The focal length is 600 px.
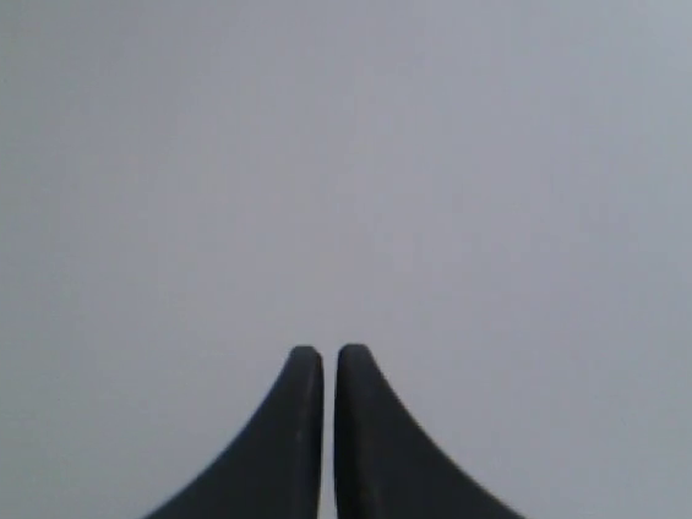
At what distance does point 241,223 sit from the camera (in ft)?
1.157

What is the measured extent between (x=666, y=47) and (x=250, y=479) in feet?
1.351

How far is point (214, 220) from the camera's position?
0.352m

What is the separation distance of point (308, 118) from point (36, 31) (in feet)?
0.569

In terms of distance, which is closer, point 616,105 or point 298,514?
point 298,514

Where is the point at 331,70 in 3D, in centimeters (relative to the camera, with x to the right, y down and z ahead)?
(-0.9, -11.7, 36.9)

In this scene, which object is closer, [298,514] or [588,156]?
[298,514]

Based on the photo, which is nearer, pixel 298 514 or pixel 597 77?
pixel 298 514

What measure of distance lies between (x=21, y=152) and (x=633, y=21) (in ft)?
1.267

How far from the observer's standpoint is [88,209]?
34.8 centimetres

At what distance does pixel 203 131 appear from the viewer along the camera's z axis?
35.8cm

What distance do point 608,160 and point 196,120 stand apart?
25.2 cm

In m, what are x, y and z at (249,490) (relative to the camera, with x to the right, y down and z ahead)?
(-0.011, 0.026, 0.070)

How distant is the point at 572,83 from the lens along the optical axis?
0.378 meters

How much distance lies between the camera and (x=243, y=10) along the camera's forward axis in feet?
1.214

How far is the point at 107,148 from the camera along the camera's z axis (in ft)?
1.158

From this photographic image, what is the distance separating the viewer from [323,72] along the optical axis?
368 mm

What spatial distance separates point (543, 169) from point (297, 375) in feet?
0.998

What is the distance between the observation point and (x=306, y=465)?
0.078m

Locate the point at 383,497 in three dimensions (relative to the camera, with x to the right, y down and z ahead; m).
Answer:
(0.004, 0.027, 0.070)
